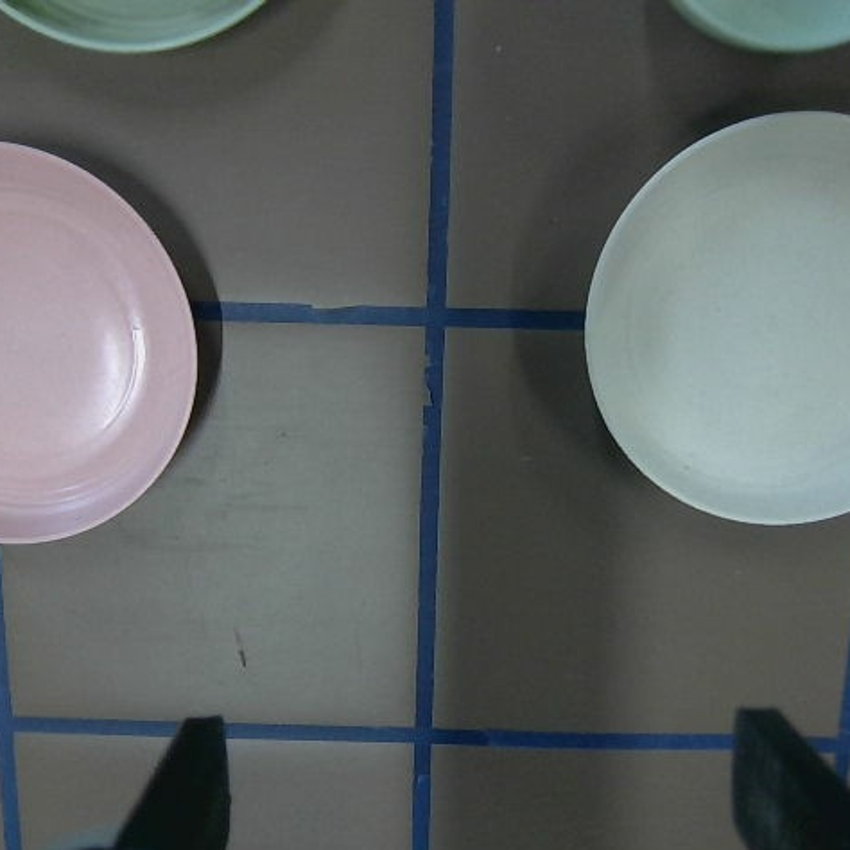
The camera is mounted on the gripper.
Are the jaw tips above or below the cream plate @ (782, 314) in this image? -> Below.
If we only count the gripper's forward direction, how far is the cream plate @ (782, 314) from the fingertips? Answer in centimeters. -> About 27.7 centimeters.
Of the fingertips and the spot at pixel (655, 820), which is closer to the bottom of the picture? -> The spot at pixel (655, 820).
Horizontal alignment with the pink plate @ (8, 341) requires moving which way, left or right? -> Left.
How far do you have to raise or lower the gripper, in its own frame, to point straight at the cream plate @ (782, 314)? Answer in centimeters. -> 8.8 centimeters up.
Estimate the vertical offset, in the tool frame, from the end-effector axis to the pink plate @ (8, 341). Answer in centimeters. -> 7.4 centimeters up.
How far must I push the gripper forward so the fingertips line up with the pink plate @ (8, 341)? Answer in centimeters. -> About 28.7 centimeters.
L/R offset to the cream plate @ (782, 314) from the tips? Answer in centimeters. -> 17.6 centimeters right.
